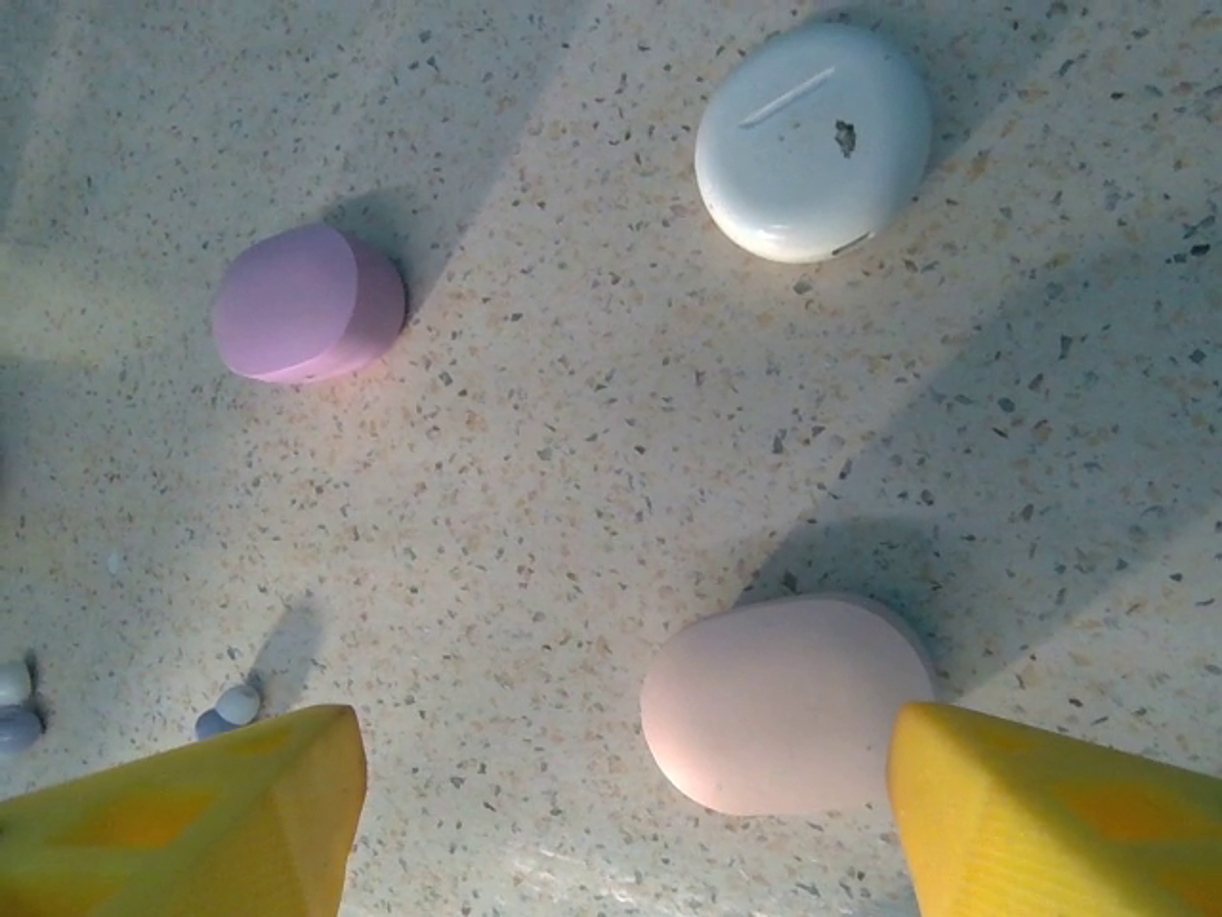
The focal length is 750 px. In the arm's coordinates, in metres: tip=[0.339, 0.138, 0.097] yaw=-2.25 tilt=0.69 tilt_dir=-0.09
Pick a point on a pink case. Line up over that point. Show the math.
Pink case: pixel (783, 703)
Spot straight below the gripper: (753, 667)
Offset right in the picture ≈ 0.006 m
Offset up in the picture ≈ -0.007 m
Picture right, in the arm's axes = (cos(yaw), sin(yaw)) = (cos(-2.25), sin(-2.25)) = (-0.628, -0.778)
Picture up, in the arm's axes = (-sin(yaw), cos(yaw)) = (0.778, -0.628)
Move = offset right × picture right + offset up × picture up = 0.006 × (-0.628, -0.778) + (-0.007) × (0.778, -0.628) = (-0.009, 0.000) m
Target = tip + move = (0.339, 0.138) + (-0.009, 0.000) = (0.330, 0.138) m
Distance to move = √((-0.009)² + 0.000²) = 0.009 m
Lined up to begin with (within 0.02 m)? 0.009 < 0.02, so yes
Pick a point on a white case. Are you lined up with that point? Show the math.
White case: pixel (816, 138)
Spot straight below the gripper: (753, 667)
Offset right in the picture ≈ 0.017 m
Offset up in the picture ≈ 0.106 m
Picture right, in the arm's axes = (cos(yaw), sin(yaw)) = (cos(-2.25), sin(-2.25)) = (-0.628, -0.778)
Picture up, in the arm's axes = (-sin(yaw), cos(yaw)) = (0.778, -0.628)
Move = offset right × picture right + offset up × picture up = 0.017 × (-0.628, -0.778) + 0.106 × (0.778, -0.628) = (0.072, -0.080) m
Target = tip + move = (0.339, 0.138) + (0.072, -0.080) = (0.411, 0.058) m
Distance to move = √(0.072² + (-0.080)²) = 0.108 m
Lined up (within 0.02 m)? 0.108 ≥ 0.02, so no
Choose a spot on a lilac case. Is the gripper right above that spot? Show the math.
Lilac case: pixel (306, 302)
Spot straight below the gripper: (753, 667)
Offset right in the picture ≈ -0.121 m
Offset up in the picture ≈ 0.091 m
Picture right, in the arm's axes = (cos(yaw), sin(yaw)) = (cos(-2.25), sin(-2.25)) = (-0.628, -0.778)
Picture up, in the arm's axes = (-sin(yaw), cos(yaw)) = (0.778, -0.628)
Move = offset right × picture right + offset up × picture up = -0.121 × (-0.628, -0.778) + 0.091 × (0.778, -0.628) = (0.147, 0.037) m
Target = tip + move = (0.339, 0.138) + (0.147, 0.037) = (0.486, 0.175) m
Distance to move = √(0.147² + 0.037²) = 0.152 m
Lined up (within 0.02 m)? 0.152 ≥ 0.02, so no
